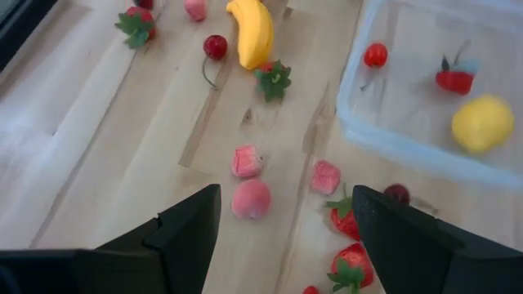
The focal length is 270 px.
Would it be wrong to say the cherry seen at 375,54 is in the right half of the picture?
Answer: No
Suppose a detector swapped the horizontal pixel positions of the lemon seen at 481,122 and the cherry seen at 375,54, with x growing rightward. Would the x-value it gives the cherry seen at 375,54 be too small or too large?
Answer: Too large
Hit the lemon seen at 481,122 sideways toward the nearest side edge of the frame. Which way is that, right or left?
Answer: Right
